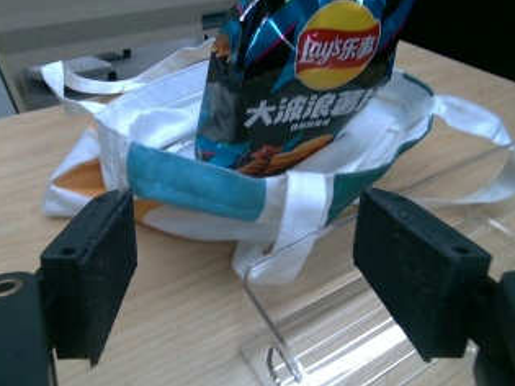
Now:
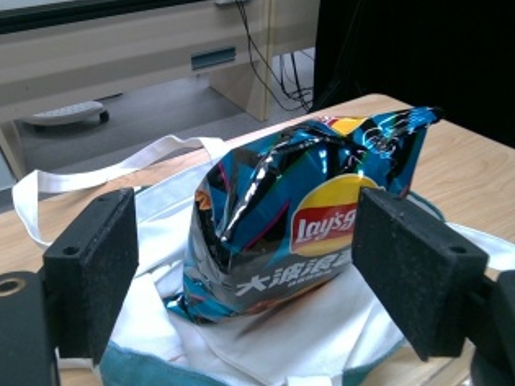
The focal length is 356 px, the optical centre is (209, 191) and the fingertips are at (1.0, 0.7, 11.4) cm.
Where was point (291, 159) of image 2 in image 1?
out of view
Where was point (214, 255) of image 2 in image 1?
[229, 79]
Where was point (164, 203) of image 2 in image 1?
[179, 93]
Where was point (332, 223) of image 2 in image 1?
[332, 48]
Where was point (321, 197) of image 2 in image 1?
[324, 18]
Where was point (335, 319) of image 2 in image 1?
[331, 166]
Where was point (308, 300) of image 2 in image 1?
[307, 161]
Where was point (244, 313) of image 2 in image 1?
[250, 159]
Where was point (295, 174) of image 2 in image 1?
out of view
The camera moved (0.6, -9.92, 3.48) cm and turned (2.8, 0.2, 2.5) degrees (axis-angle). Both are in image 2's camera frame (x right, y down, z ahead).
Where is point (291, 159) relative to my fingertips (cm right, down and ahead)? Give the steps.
Same point in image 1: out of view, so can't triangulate
Estimated depth: about 17.4 cm
Right of the camera = (x - centre x) * depth / focal length = (291 - 209) * 17.4 / 356 = 4.0 cm
Down from the camera = (y - centre y) * depth / focal length = (159 - 191) * 17.4 / 356 = -1.6 cm
Offset = (right, down, depth) - fingertips = (4.0, -1.6, 17.4) - (1.0, 0.7, 11.4) = (3.0, -2.3, 6.0) cm
Would the fingertips close on that exact spot? no
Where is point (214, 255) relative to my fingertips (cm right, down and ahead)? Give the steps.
Same point in image 1: (229, 79)
Lens distortion: small
With the camera's turn undone = (229, 79) rotated by (-2.8, -0.2, -2.5) degrees = (223, 97)
Shift in y = 97 - 255 = -158 px
Pixels from centre = 97 - 191 = -94 px
Depth = (focal length * move down - pixels from centre * move ahead) / shift = (356 * (-9.92) - (-94) * 3.48) / (-158) = (-3531.52 - (-327.12)) / (-158) = -3204.4 / (-158) = 20.3 cm
Right of the camera = (x - centre x) * depth / focal length = (214 - 209) * 20.3 / 356 = 0.3 cm
Down from the camera = (y - centre y) * depth / focal length = (255 - 191) * 20.3 / 356 = 3.6 cm
Offset = (right, down, depth) - fingertips = (0.3, 3.6, 20.3) - (1.0, 0.7, 11.4) = (-0.7, 2.9, 8.9) cm
Would the fingertips close on that exact spot? no
